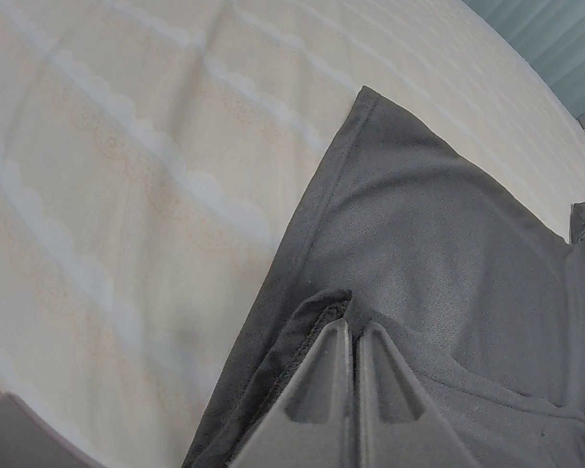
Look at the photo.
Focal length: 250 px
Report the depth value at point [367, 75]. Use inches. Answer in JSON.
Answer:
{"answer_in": 8.0}
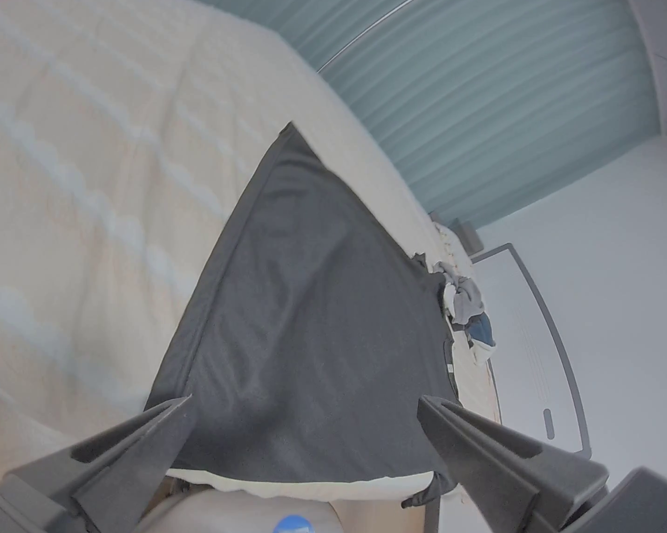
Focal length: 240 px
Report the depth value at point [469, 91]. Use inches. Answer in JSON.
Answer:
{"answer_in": 48.8}
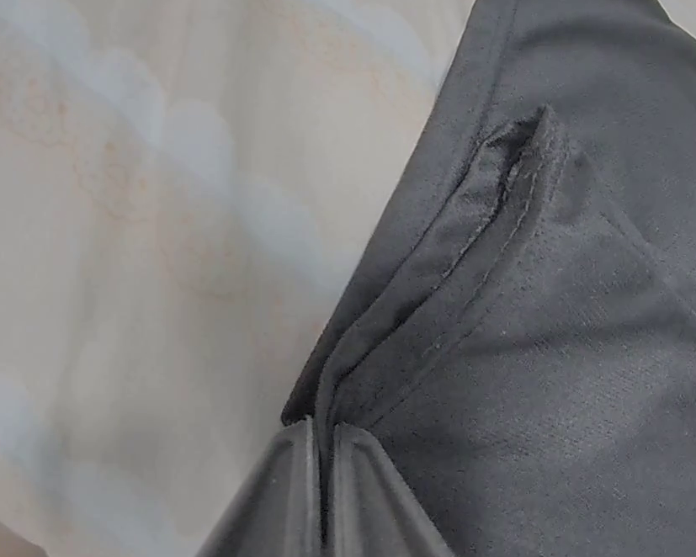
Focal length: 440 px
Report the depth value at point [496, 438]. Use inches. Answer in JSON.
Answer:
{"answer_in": 4.5}
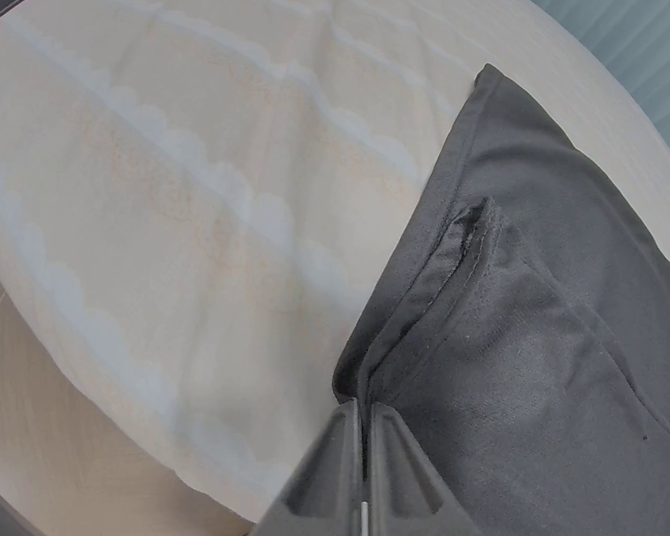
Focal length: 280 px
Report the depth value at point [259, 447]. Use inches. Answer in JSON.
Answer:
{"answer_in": 3.4}
